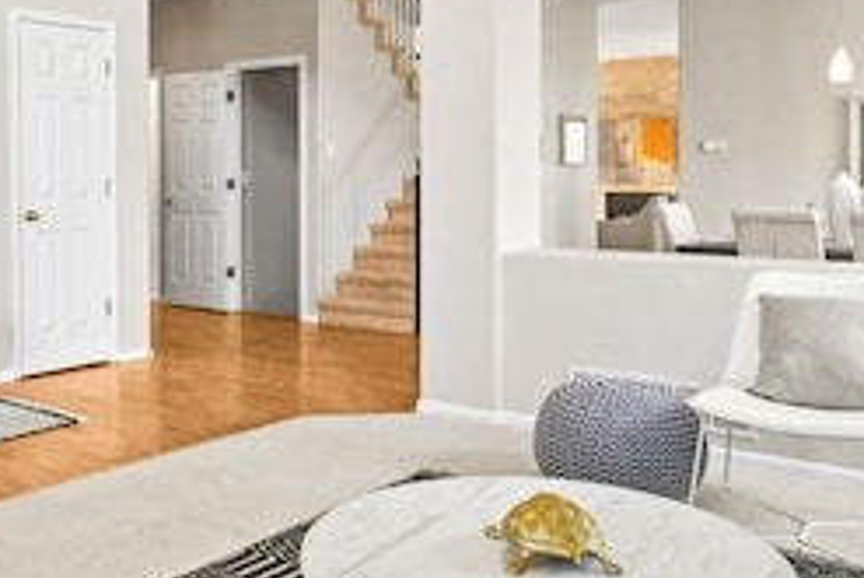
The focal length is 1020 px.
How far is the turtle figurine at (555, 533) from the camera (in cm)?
190.9
